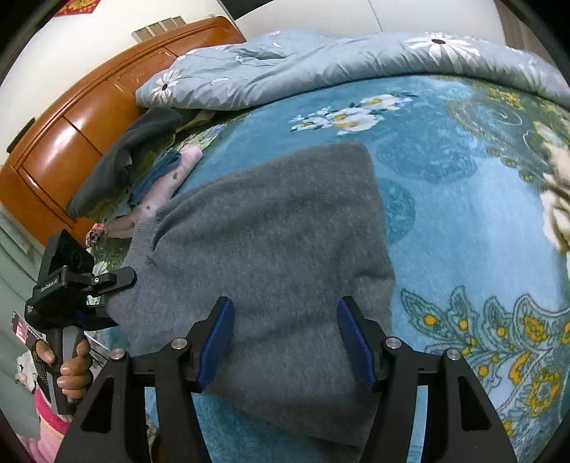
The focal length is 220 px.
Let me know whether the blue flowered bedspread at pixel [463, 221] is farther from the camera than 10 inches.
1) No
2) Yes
1) No
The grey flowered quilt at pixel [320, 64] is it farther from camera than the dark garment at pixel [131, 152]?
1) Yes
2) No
1) Yes
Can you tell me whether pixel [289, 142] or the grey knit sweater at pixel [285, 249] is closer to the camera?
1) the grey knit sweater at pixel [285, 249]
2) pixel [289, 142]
1) the grey knit sweater at pixel [285, 249]
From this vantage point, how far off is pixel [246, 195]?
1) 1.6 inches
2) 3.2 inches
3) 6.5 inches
3) 6.5 inches
